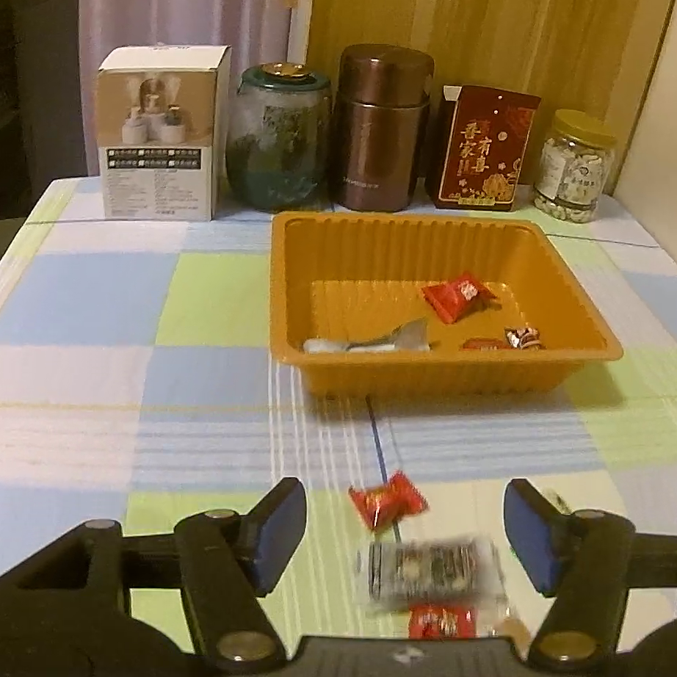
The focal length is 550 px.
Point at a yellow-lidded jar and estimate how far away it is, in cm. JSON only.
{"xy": [574, 168], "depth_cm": 67.3}
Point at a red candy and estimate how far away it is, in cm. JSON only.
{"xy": [386, 500], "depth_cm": 34.1}
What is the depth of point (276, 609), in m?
0.287
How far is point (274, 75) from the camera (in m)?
0.532
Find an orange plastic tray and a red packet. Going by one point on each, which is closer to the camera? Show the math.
Orange plastic tray: at (444, 379), depth ~ 41.6 cm
Red packet: at (456, 298), depth ~ 50.9 cm
Compare the depths: 41.6 < 50.9
Closer to the camera: orange plastic tray
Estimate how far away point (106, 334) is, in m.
0.425
